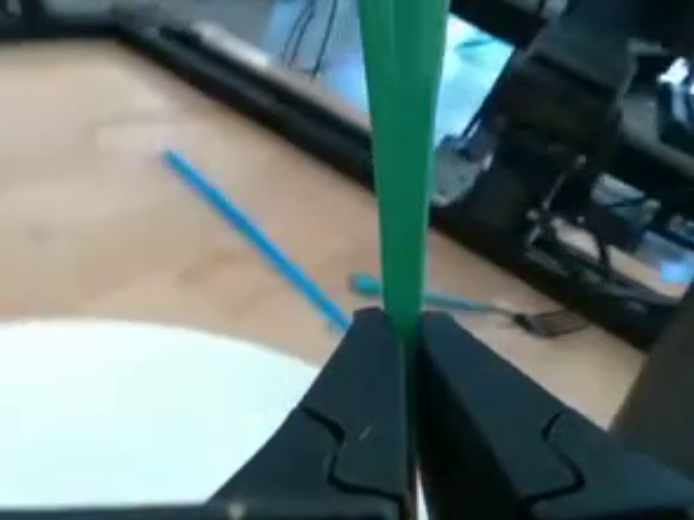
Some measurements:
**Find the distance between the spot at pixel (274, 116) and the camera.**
I'd estimate 60.5 centimetres.

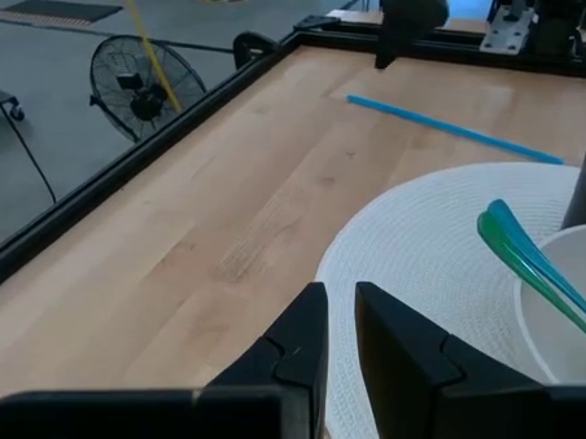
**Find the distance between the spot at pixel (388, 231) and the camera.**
I'd estimate 35.7 centimetres.

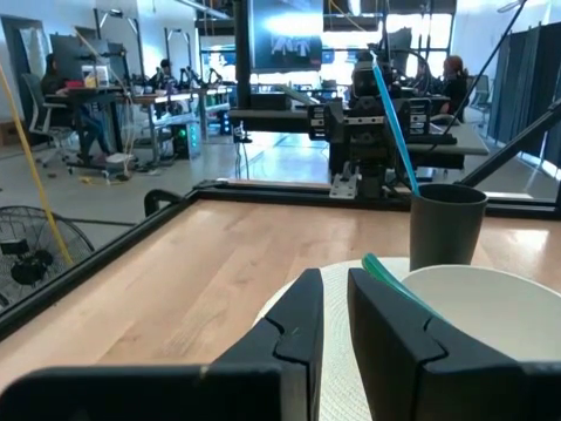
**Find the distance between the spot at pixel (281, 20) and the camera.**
I'd estimate 127.9 centimetres.

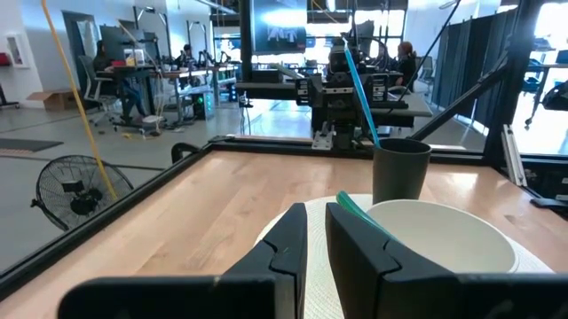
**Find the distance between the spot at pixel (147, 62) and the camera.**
I'd estimate 429.1 centimetres.

